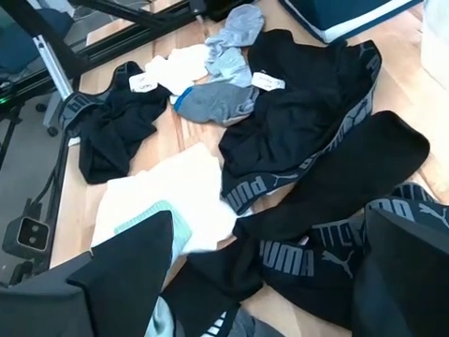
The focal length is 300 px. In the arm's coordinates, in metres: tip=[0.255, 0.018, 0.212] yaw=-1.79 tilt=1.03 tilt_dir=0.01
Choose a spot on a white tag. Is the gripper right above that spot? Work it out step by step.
White tag: pixel (265, 82)
Spot straight below the gripper: (342, 318)
Offset right in the image: about -0.054 m
Offset up in the image: about 0.323 m
Image right, in the arm's axes = (cos(yaw), sin(yaw)) = (cos(-1.79), sin(-1.79)) = (-0.217, -0.976)
Image up, in the arm's axes = (-sin(yaw), cos(yaw)) = (0.976, -0.217)
Move = offset right * image right + offset up * image up = -0.054 * (-0.217, -0.976) + 0.323 * (0.976, -0.217) = (0.327, -0.017) m
New position = tip + move = (0.255, 0.018) + (0.327, -0.017) = (0.582, 0.001) m
Distance to move = sqrt(0.327^2 + (-0.017)^2) = 0.327 m
Lined up (within 0.02 m)? 0.327 >= 0.02, so no
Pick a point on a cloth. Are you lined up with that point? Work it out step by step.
Cloth: pixel (219, 102)
Spot straight below the gripper: (342, 318)
Offset right in the image: about -0.132 m
Offset up in the image: about 0.316 m
Image right, in the arm's axes = (cos(yaw), sin(yaw)) = (cos(-1.79), sin(-1.79)) = (-0.217, -0.976)
Image up, in the arm's axes = (-sin(yaw), cos(yaw)) = (0.976, -0.217)
Move = offset right * image right + offset up * image up = -0.132 * (-0.217, -0.976) + 0.316 * (0.976, -0.217) = (0.337, 0.060) m
New position = tip + move = (0.255, 0.018) + (0.337, 0.060) = (0.592, 0.078) m
Distance to move = sqrt(0.337^2 + 0.060^2) = 0.342 m
Lined up (within 0.02 m)? 0.342 >= 0.02, so no
